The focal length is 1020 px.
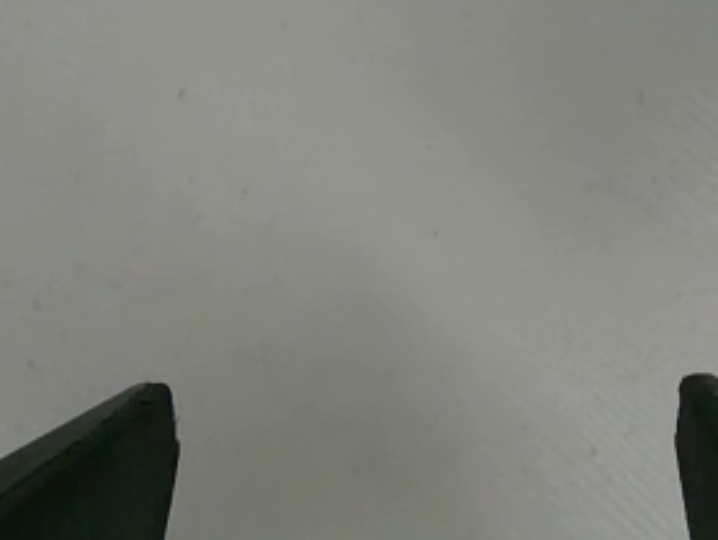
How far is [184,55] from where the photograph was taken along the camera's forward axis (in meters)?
0.338

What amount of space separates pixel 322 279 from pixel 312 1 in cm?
8.9

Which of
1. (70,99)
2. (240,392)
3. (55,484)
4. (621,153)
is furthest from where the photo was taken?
(70,99)

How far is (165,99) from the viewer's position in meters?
0.339

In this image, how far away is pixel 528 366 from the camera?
0.302 metres

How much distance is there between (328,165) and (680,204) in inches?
4.29

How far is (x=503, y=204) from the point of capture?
1.007ft

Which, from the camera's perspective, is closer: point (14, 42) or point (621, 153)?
point (621, 153)

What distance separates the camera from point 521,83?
1.008ft

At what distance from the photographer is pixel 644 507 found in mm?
291

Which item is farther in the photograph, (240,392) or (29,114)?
(29,114)

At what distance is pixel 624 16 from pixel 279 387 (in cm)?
15.5

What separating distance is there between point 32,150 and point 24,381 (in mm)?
77

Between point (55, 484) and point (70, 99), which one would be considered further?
point (70, 99)

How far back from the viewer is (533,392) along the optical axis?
0.302 meters

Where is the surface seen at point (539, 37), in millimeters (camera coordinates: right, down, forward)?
(55, -71, 306)

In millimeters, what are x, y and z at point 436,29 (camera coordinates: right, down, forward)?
(24, -75, 315)

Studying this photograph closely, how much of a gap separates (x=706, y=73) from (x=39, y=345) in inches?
9.04

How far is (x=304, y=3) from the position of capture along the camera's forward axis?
0.327 meters

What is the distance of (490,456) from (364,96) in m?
0.118

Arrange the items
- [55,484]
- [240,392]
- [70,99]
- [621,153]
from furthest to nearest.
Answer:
[70,99]
[240,392]
[621,153]
[55,484]

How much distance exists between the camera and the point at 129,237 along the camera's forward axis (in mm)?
340

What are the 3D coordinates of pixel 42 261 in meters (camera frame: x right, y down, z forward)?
(-0.104, -0.003, 0.348)
